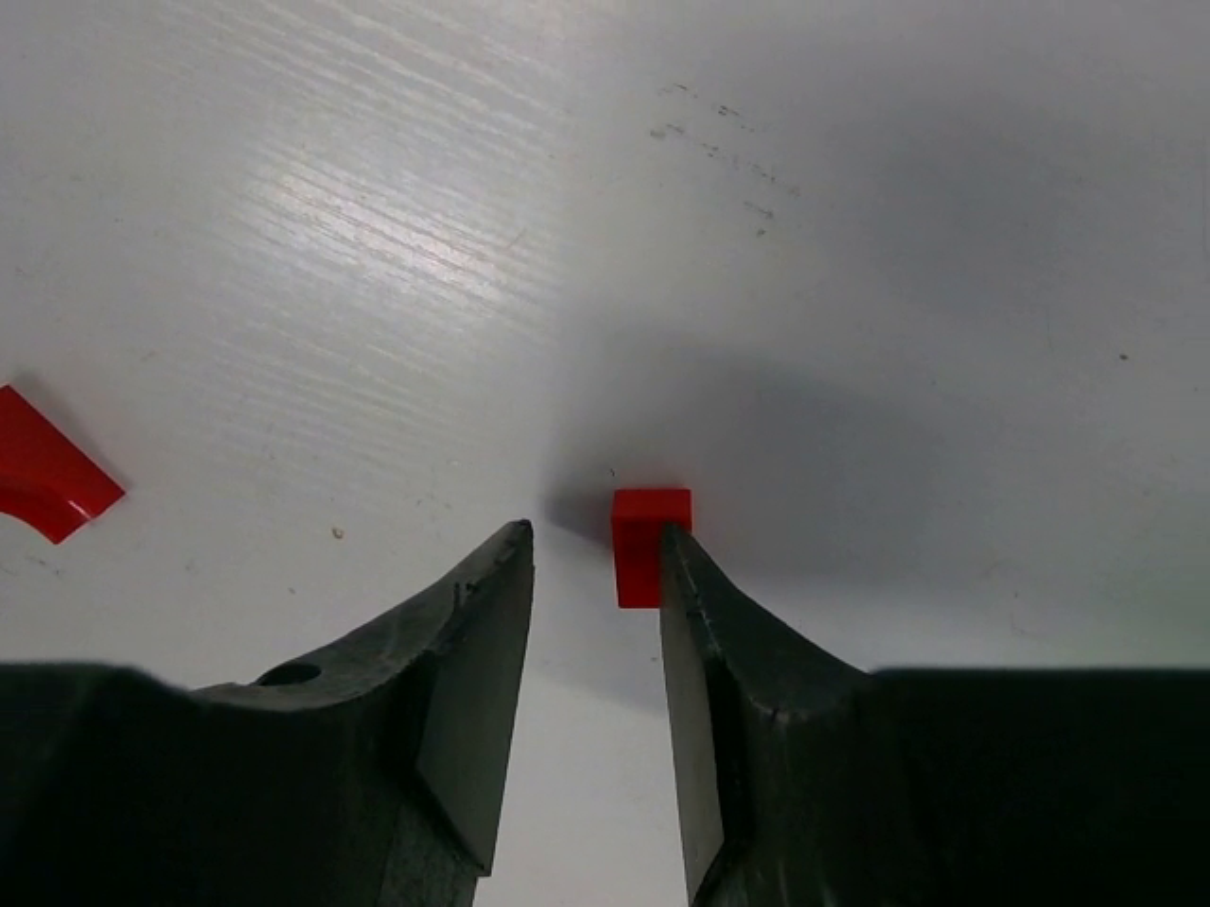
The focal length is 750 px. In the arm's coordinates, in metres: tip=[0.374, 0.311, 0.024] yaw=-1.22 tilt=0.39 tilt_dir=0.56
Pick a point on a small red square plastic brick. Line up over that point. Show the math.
Small red square plastic brick: pixel (647, 545)
Spot straight below the gripper: (600, 512)
Offset right in the picture ≈ 0.011 m
Offset up in the picture ≈ -0.003 m
Picture right, in the arm's axes = (cos(yaw), sin(yaw)) = (cos(-1.22), sin(-1.22)) = (0.344, -0.939)
Picture up, in the arm's axes = (-sin(yaw), cos(yaw)) = (0.939, 0.344)
Move = offset right × picture right + offset up × picture up = 0.011 × (0.344, -0.939) + (-0.003) × (0.939, 0.344) = (0.001, -0.011) m
New position = tip + move = (0.374, 0.311) + (0.001, -0.011) = (0.375, 0.300) m
Length of the move = √(0.001² + (-0.011)²) = 0.011 m
Lined up already (within 0.02 m)? 0.011 < 0.02, so yes
